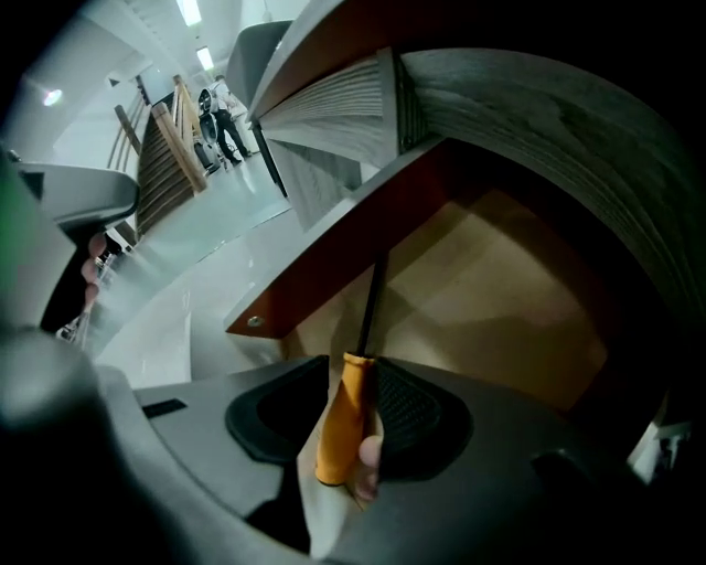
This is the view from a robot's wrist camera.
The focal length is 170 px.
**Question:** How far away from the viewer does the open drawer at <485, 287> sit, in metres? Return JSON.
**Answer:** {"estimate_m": 0.085}

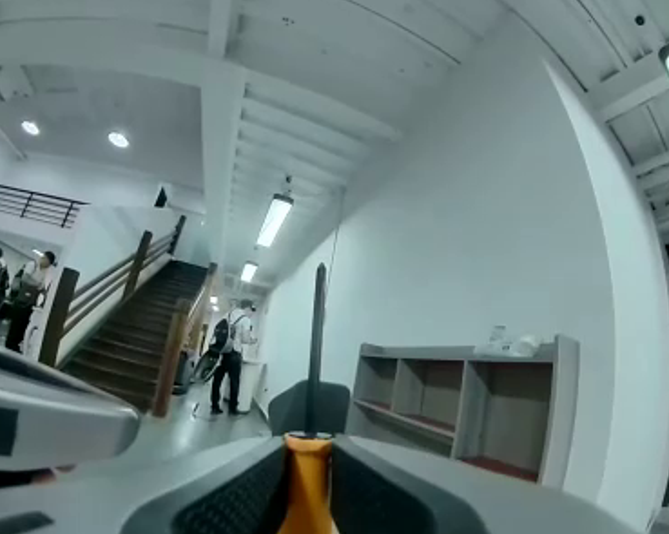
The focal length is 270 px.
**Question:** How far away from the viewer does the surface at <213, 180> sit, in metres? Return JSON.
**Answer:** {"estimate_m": 2.475}

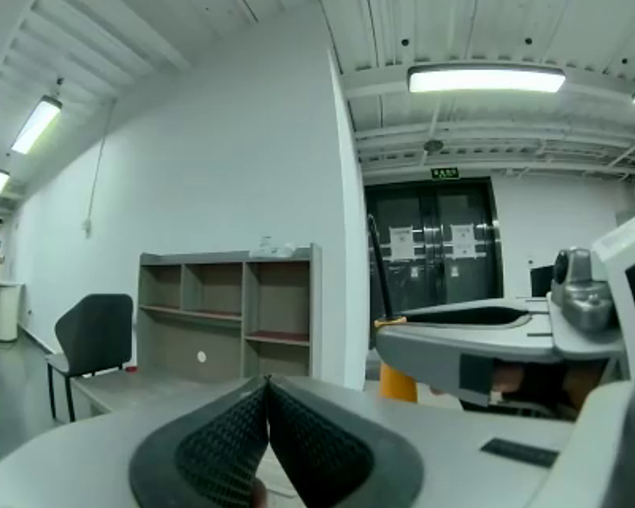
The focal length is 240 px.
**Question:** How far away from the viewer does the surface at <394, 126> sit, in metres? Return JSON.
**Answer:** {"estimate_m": 2.457}

